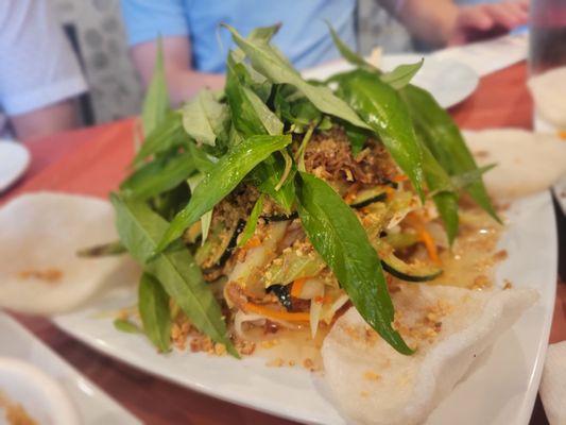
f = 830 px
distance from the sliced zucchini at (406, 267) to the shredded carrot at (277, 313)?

Approximately 0.076 m.

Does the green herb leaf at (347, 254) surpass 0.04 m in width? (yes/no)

no

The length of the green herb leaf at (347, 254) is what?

It measures roughly 0.104 m.

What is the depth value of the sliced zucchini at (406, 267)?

It's 0.461 m away.

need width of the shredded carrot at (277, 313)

Around 0.005 m, I'd say.

